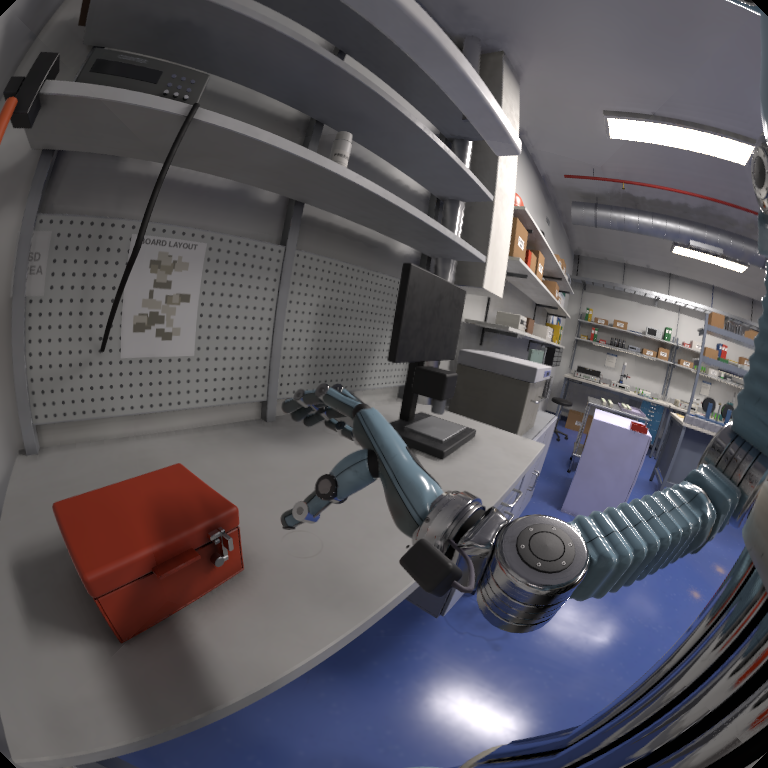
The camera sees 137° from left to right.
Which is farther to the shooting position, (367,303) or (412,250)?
(412,250)

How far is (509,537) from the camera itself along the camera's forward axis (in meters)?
0.18

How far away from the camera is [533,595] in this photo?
14.2cm

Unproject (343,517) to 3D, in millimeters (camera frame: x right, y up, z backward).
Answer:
(-76, -252, -566)

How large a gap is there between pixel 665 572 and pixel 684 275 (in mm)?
4986

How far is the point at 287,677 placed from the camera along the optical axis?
0.24 m

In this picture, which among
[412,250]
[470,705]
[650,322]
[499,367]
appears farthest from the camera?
[650,322]

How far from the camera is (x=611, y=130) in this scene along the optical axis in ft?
4.65

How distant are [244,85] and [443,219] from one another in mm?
1032

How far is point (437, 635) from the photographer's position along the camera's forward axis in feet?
3.52

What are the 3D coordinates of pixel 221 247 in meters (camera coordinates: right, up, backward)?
(-0.418, 0.351, -0.701)

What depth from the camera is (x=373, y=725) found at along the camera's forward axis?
2.061 feet

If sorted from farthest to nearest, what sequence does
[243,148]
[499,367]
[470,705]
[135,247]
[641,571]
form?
1. [499,367]
2. [470,705]
3. [243,148]
4. [135,247]
5. [641,571]

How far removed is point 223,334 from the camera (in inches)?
30.65

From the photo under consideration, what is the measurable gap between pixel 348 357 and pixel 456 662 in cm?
131.8

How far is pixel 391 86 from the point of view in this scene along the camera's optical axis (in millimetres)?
891

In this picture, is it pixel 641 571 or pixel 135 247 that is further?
pixel 135 247

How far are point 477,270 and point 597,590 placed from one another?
4.876 ft

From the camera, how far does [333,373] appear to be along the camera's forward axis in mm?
1134

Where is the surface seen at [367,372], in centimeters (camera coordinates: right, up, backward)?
(-6.6, 4.6, -127.6)

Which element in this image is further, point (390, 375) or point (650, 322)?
point (650, 322)

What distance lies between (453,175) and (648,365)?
5366 mm

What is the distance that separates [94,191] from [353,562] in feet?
3.11
